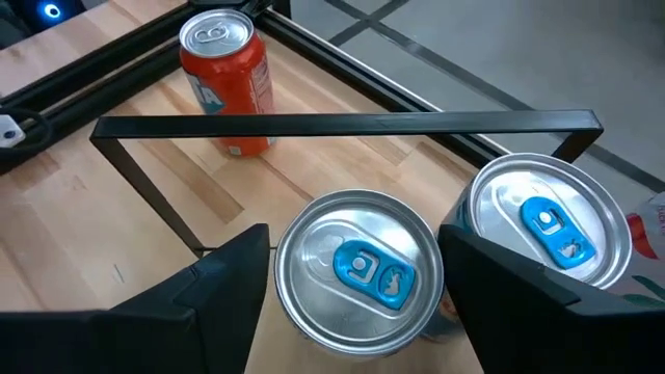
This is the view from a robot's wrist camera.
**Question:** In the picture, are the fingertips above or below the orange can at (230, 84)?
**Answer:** The fingertips appear below the orange can at (230, 84) in the picture.

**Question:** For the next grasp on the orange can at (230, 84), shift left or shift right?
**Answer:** Pretty sure it's left.

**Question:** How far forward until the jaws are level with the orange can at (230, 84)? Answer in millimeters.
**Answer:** 171mm from the fingertips.

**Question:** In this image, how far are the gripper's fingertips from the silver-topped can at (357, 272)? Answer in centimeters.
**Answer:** The gap is 1.3cm.

